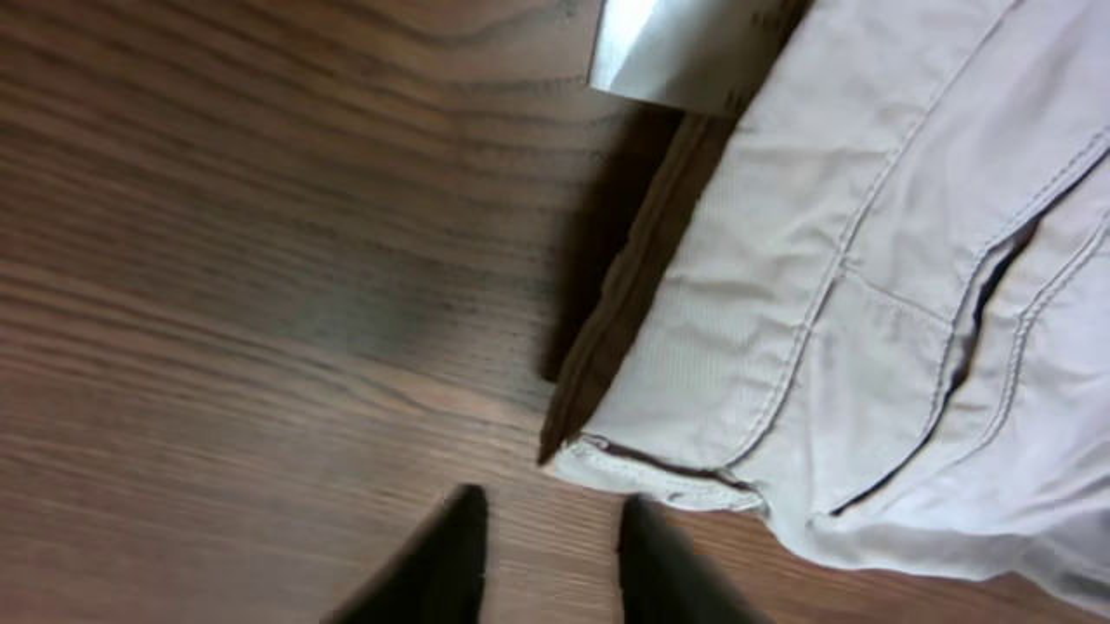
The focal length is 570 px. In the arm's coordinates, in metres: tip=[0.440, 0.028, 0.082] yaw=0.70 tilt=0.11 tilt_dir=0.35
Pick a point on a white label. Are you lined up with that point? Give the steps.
White label: pixel (668, 42)
Spot straight below the gripper: (526, 284)
Offset right in the picture ≈ 0.037 m
Offset up in the picture ≈ 0.069 m
Picture right, in the arm's axes = (cos(yaw), sin(yaw)) = (cos(0.70), sin(0.70)) = (0.765, 0.644)
Picture up, in the arm's axes = (-sin(yaw), cos(yaw)) = (-0.644, 0.765)
Move = offset right * picture right + offset up * picture up = 0.037 * (0.765, 0.644) + 0.069 * (-0.644, 0.765) = (-0.016, 0.077) m
Target = tip + move = (0.440, 0.028) + (-0.016, 0.077) = (0.424, 0.105) m
Distance to move = sqrt((-0.016)^2 + 0.077^2) = 0.079 m
Lined up (within 0.02 m)? 0.079 >= 0.02, so no
